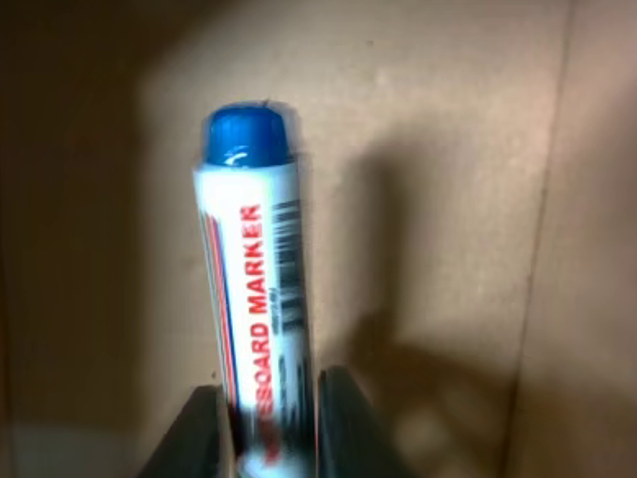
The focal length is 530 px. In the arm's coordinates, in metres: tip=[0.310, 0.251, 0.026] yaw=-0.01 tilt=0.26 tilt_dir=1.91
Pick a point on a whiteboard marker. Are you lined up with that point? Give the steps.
Whiteboard marker: pixel (256, 290)
Going straight down, the gripper lands at: (262, 423)
Error right in the image ≈ 0.000 m
Error up in the image ≈ 0.029 m
Image right, in the arm's axes = (cos(yaw), sin(yaw)) = (cos(-0.01), sin(-0.01)) = (1.000, -0.010)
Image up, in the arm's axes = (-sin(yaw), cos(yaw)) = (0.010, 1.000)
Move = error right × image right + error up × image up = 0.000 × (1.000, -0.010) + 0.029 × (0.010, 1.000) = (0.000, 0.029) m
Target = tip + move = (0.310, 0.251) + (0.000, 0.029) = (0.310, 0.280) m
Length of the move = √(0.000² + 0.029²) = 0.029 m
Lined up (within 0.02 m)? 0.029 ≥ 0.02, so no
